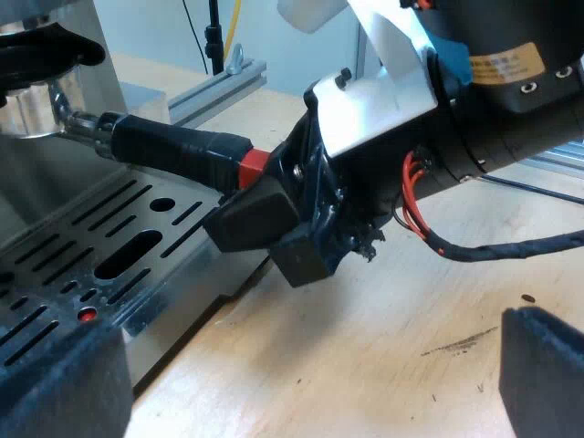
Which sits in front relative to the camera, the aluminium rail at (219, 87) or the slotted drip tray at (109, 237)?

the slotted drip tray

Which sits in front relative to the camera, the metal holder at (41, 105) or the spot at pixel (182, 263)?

the metal holder at (41, 105)

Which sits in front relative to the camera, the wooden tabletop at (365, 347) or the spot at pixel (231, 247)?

the spot at pixel (231, 247)

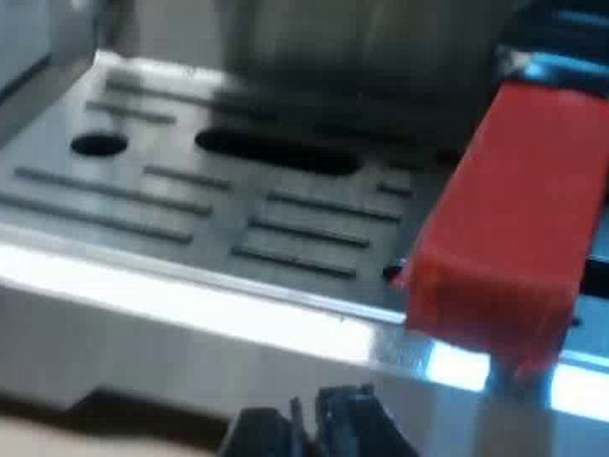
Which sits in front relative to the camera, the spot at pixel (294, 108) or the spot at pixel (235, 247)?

the spot at pixel (235, 247)

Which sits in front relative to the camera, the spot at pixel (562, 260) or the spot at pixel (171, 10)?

the spot at pixel (562, 260)

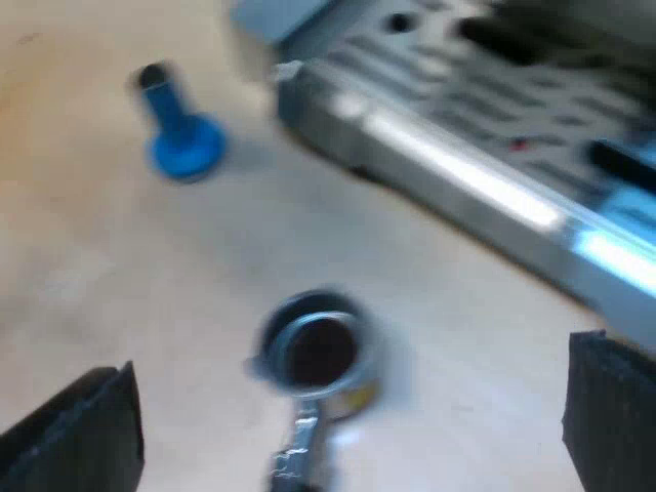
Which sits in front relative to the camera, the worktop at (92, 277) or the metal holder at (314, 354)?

the metal holder

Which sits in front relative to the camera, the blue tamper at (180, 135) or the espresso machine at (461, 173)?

the espresso machine

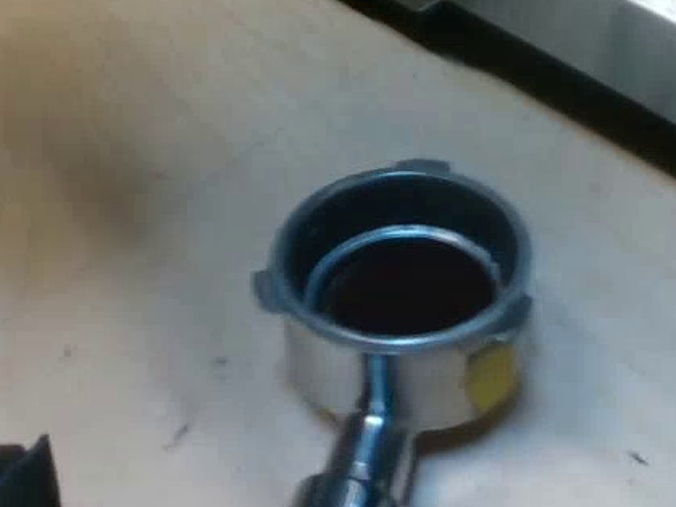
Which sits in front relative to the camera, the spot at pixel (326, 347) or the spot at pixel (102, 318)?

the spot at pixel (326, 347)

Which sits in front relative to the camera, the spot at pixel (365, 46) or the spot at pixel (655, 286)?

the spot at pixel (655, 286)

